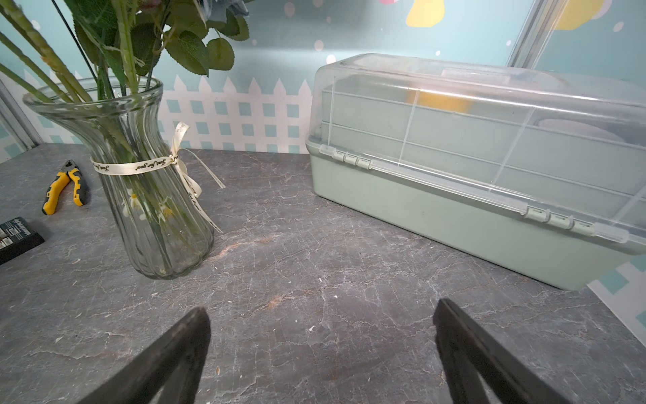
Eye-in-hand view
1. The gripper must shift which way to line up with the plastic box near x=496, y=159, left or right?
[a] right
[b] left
a
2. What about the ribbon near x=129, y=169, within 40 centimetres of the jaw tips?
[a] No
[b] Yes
b
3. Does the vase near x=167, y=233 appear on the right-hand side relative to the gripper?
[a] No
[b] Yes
a
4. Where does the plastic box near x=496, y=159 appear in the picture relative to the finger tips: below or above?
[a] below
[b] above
b
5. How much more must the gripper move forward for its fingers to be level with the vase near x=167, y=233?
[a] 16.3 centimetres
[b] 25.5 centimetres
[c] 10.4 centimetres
a
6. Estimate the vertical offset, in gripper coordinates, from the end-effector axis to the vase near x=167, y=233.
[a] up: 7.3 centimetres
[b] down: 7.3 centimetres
b
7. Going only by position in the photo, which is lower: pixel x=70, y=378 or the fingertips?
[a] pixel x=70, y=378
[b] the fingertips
a
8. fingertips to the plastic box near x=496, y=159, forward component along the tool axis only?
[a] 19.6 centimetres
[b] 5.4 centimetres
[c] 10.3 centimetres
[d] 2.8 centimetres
a
